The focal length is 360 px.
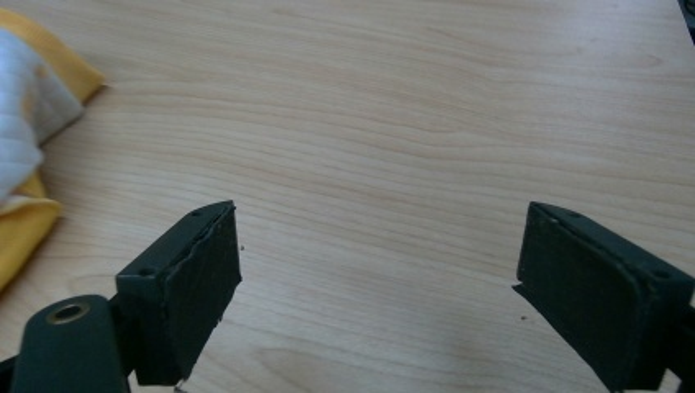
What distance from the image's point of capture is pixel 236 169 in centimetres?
17.6

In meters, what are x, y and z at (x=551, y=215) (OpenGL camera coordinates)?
(0.048, -0.004, -0.082)

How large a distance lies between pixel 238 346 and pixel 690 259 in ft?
0.570

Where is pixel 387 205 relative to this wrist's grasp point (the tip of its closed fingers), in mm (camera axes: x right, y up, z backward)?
(9, 2, -46)

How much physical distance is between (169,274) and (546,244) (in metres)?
0.081

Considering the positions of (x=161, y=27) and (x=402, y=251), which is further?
(x=161, y=27)

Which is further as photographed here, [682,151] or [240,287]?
[682,151]

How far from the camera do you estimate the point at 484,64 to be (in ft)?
0.701

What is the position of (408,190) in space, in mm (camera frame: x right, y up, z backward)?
(28, 2, -163)

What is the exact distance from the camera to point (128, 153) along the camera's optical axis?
186 mm

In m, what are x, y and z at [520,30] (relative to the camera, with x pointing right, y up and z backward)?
(0.115, 0.110, -0.234)

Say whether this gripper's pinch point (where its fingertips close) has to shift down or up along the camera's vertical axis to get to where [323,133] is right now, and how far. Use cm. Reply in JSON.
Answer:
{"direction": "up", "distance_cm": 3.9}

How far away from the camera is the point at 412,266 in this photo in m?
0.141

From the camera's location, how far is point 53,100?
0.622 ft

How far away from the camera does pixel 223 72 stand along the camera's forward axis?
22.3cm

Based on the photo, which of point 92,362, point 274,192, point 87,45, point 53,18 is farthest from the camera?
point 53,18

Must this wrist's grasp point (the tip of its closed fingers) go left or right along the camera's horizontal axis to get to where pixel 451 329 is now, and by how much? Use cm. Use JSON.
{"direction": "right", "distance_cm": 2.8}

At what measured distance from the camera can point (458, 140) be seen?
0.589ft

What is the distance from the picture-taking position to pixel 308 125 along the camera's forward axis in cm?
19.1

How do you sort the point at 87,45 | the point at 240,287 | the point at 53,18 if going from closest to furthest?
the point at 240,287 → the point at 87,45 → the point at 53,18

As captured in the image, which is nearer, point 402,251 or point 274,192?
point 402,251

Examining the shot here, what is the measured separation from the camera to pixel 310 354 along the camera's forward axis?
0.124m

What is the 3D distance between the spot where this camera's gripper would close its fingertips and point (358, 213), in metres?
0.044

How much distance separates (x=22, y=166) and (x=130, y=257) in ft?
0.198

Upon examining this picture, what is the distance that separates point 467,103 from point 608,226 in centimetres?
9.0

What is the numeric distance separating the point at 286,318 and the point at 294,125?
0.103 m

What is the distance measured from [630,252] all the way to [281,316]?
107 mm
